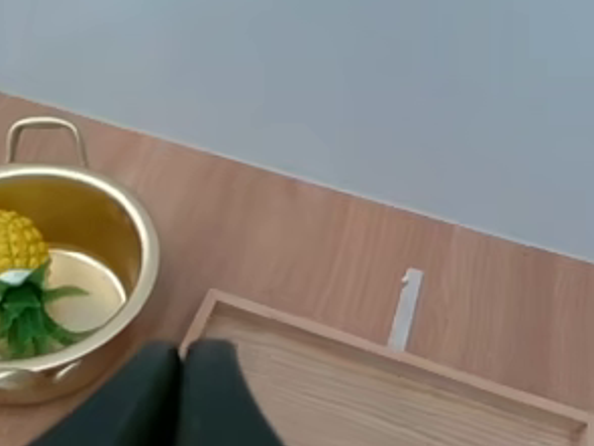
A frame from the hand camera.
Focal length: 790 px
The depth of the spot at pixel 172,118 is 63.7 cm.
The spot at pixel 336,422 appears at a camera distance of 49.0 cm.
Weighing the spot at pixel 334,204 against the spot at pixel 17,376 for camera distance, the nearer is the spot at pixel 17,376.
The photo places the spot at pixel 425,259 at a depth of 59.9 cm.
